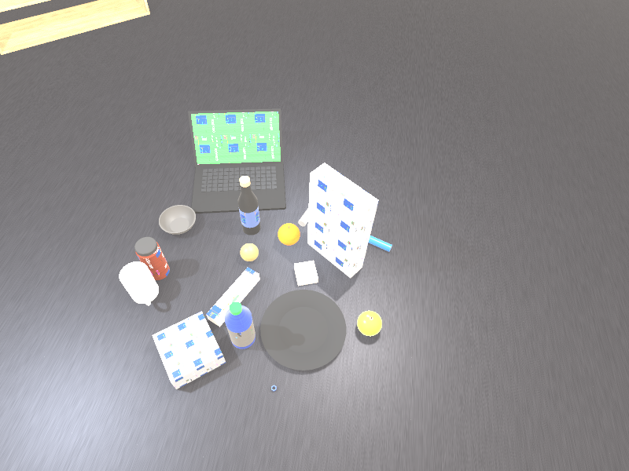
Can you tell how far the jar at pixel (152,257) is from the camera? Roughly is fine.
Answer:
Approximately 45 inches.
Given point (205,344) and the bottle at pixel (248,208), return the one farther from the camera.
Answer:
The bottle at pixel (248,208).
What distance is the box at pixel (306,272) from the camera at? Roughly is fine.
Answer:
Approximately 49 inches.
camera to point (290,107) distance pls
Roughly is fine.
Answer:
Approximately 69 inches.
Is point (285,108) more in the foreground than point (39,283)?
Answer:
No.
